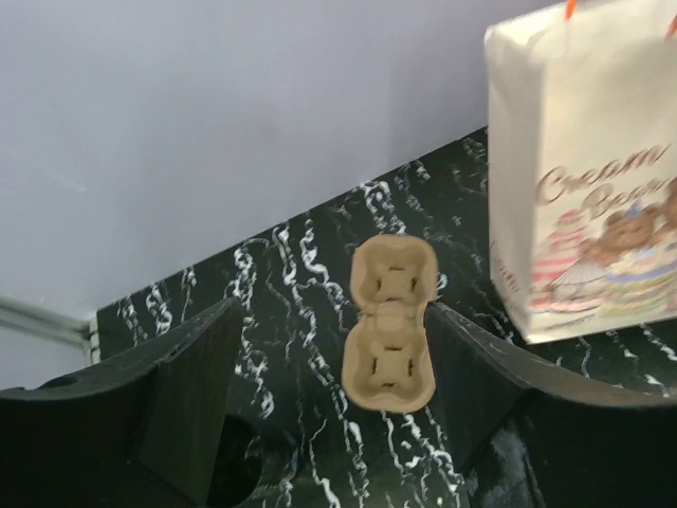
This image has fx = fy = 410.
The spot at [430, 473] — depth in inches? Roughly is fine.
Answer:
19
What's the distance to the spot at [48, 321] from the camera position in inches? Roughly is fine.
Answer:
25
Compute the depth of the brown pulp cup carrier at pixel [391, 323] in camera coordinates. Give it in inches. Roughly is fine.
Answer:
19
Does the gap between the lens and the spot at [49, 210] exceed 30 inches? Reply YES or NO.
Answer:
NO
